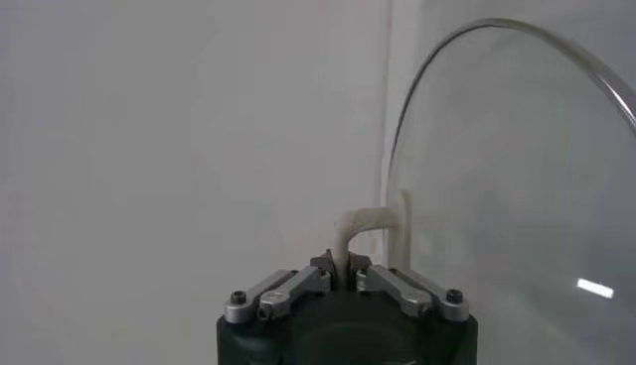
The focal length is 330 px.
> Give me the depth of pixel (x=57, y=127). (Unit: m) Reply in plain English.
The camera is separated from pixel (x=57, y=127) by 0.408 m.
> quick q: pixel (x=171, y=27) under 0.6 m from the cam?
Yes
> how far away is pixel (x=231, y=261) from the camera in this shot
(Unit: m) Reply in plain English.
The estimated depth of pixel (x=231, y=261) from the camera is 0.464 m.
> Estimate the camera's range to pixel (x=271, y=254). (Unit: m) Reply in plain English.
Along the camera's viewing axis, pixel (x=271, y=254) is 0.465 m out.
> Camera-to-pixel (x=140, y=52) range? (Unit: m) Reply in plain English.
In camera coordinates, pixel (x=140, y=52) has a depth of 0.422 m.
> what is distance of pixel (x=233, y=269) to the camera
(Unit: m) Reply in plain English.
The depth at pixel (x=233, y=269) is 0.466 m.
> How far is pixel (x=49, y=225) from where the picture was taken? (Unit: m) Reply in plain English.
Judging by eye, pixel (x=49, y=225) is 0.416 m from the camera.
